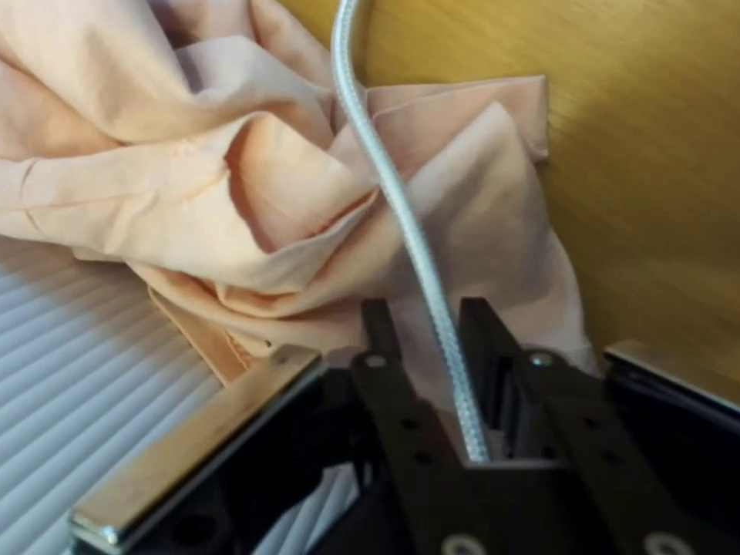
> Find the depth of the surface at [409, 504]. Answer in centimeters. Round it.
It's 8 cm away.
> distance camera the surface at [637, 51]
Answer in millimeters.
It's roughly 168 mm from the lens.
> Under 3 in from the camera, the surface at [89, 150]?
no
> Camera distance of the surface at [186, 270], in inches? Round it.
Looks like 6 in.
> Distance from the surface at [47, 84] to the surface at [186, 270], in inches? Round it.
My estimate is 3 in.
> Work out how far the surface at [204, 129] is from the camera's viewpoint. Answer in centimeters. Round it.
About 16 cm.
